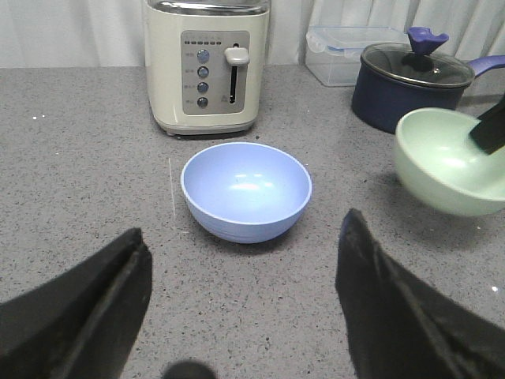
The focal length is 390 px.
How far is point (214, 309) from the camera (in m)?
0.337
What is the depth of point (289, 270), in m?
0.379
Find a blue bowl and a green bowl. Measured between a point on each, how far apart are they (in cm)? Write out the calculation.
Blue bowl: pixel (246, 189), depth ≈ 45.4 cm
Green bowl: pixel (440, 165), depth ≈ 44.2 cm
Gap across the image ≈ 22.1 cm
Depth gap = 45.4 − 44.2 = 1.2 cm
Distance = √(gap across the image² + depth gap²) = √(22.1² + 1.2²) = 22.1 cm
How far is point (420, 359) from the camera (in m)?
0.071
